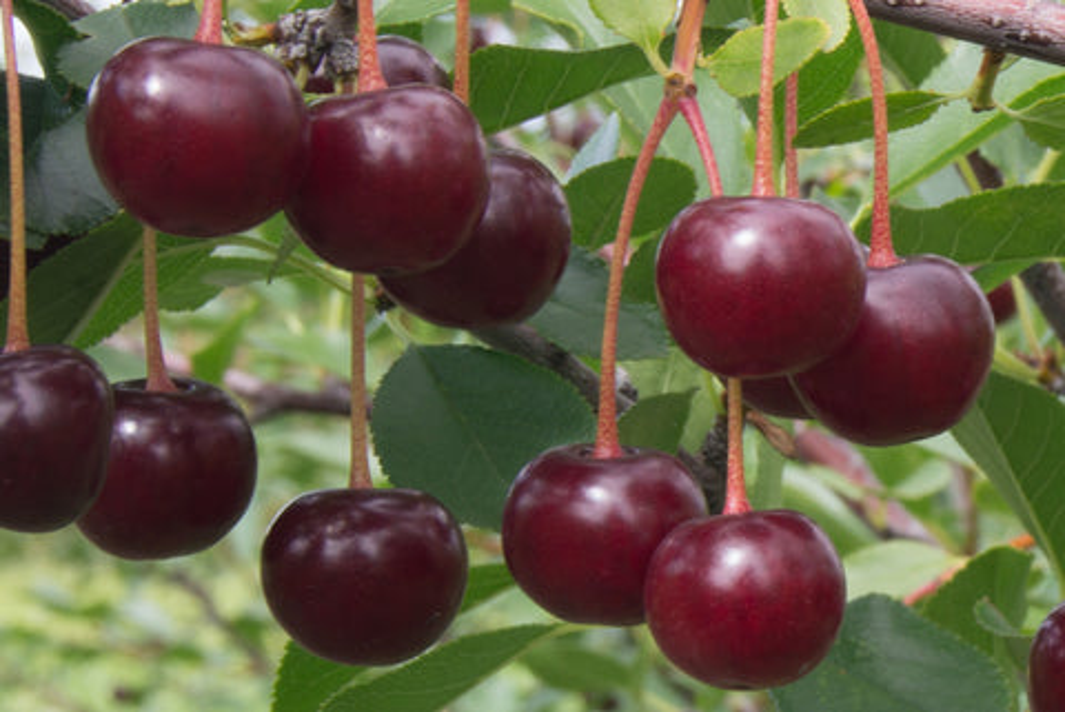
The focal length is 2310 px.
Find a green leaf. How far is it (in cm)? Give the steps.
Position in the image: (471, 424)
Edges: (373, 431), (591, 415)
Apparent size = √((591 − 373)² + (431 − 415)²) = 219 px
Real size ≈ 2.7 cm
Depth = focal length × real size ÷ apparent size = 2310 × 2.7 ÷ 219 = 28.5 cm
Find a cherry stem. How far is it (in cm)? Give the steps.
Position in the image: (615, 285)
Edges: (597, 453), (668, 85)
Apparent size = √((668 − 597)² + (453 − 85)²) = 375 px
Real size ≈ 3.9 cm
Depth = focal length × real size ÷ apparent size = 2310 × 3.9 ÷ 375 = 24.0 cm
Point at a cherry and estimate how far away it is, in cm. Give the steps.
Position in the image: (196, 136)
Edges: (89, 103), (305, 167)
Apparent size = √((305 − 89)² + (167 − 103)²) = 225 px
Real size ≈ 2.0 cm
Depth = focal length × real size ÷ apparent size = 2310 × 2.0 ÷ 225 = 20.5 cm
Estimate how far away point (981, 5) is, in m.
0.24
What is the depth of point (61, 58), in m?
0.26
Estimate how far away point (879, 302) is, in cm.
22.6
